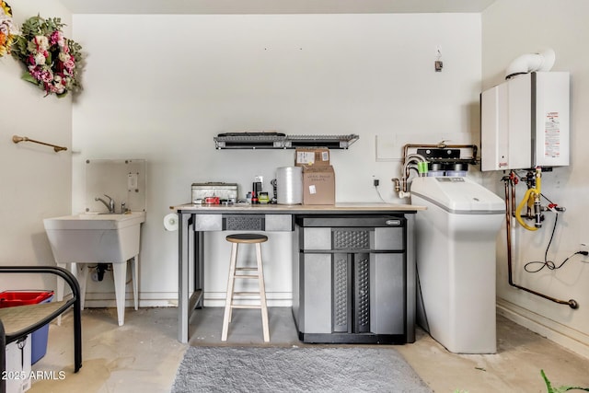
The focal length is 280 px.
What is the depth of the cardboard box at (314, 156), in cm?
260.7
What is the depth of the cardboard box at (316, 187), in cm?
242.8
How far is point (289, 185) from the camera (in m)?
2.45
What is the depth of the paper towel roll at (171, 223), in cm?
238.5
